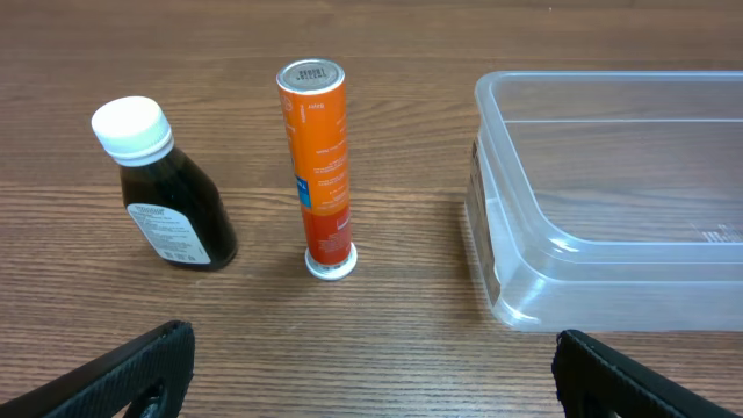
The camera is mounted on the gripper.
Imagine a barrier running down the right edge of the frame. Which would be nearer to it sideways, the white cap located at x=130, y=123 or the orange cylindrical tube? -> the orange cylindrical tube
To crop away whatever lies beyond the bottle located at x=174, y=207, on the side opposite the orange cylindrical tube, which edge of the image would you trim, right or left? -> left
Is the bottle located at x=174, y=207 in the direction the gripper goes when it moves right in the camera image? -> no
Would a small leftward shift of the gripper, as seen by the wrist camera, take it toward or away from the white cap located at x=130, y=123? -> toward
